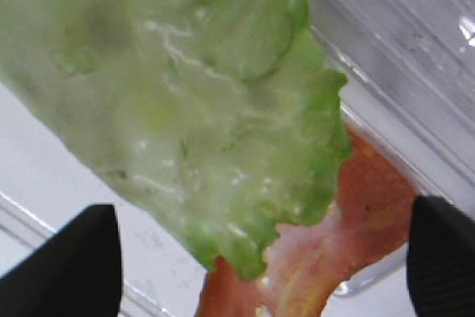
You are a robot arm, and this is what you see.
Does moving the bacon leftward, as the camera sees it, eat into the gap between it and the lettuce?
Yes
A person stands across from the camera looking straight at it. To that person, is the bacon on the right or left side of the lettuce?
Left
